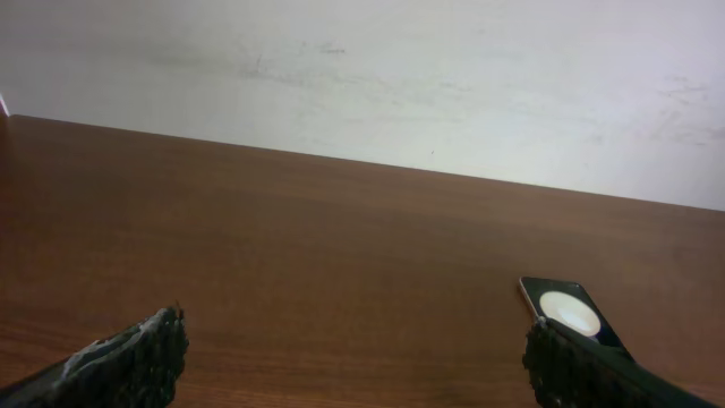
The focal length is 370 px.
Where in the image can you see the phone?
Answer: <571, 314>
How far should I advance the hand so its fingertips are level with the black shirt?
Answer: Not found
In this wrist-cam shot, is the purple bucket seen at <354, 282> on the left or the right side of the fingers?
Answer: No purple bucket in view
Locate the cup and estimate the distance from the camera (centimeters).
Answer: No cup in this image
